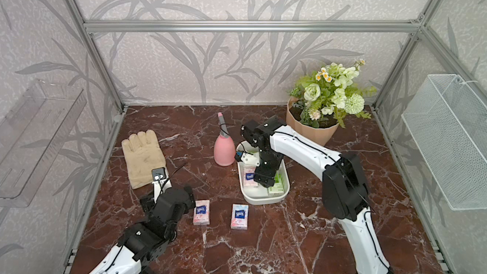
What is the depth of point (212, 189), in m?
0.963
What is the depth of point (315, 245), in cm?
84.3
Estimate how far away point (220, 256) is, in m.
0.823
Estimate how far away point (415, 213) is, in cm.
90.8
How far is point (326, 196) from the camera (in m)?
0.592
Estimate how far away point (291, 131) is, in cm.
69.0
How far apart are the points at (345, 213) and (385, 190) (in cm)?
49.6
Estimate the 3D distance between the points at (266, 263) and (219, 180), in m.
0.317
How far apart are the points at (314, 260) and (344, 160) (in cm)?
39.5
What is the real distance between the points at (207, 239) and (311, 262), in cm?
32.5
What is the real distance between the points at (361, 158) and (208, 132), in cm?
61.7
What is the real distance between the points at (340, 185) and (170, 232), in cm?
39.2
